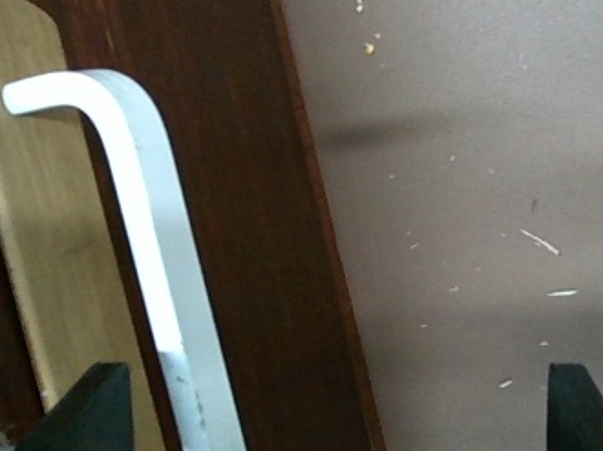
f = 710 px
Q: How far would my fingertips travel in a straight line to get to the white handle? Measure in inches. Round it. Tell me briefly.
A: About 3 inches.
